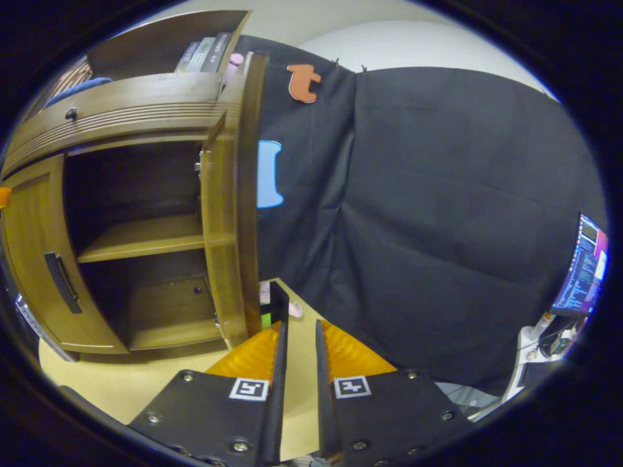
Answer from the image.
What's the depth to the point at (328, 107) (centimeters)?
From where the picture was taken, the point at (328, 107) is about 74 centimeters away.

ok so the point at (305, 86) and the point at (283, 331), which one is further away from the camera in this shot
Comparing the point at (305, 86) with the point at (283, 331), the object at greater depth is the point at (305, 86).

What's the camera's distance to the point at (392, 250) (centimeters)?
The distance from the camera to the point at (392, 250) is 72 centimeters.

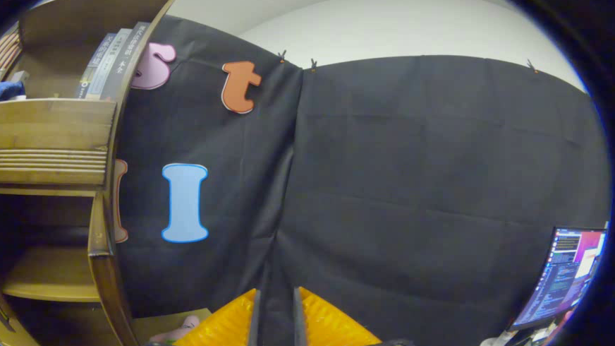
What's the depth to the point at (321, 323) (centimeters)?
From where the picture was taken, the point at (321, 323) is about 9 centimeters away.

ok so the point at (186, 49) and the point at (318, 333), which one is further away from the camera in this shot
Comparing the point at (186, 49) with the point at (318, 333), the object at greater depth is the point at (186, 49).

What's the camera's distance to the point at (151, 207) (centimeters)?
The distance from the camera to the point at (151, 207) is 52 centimeters.

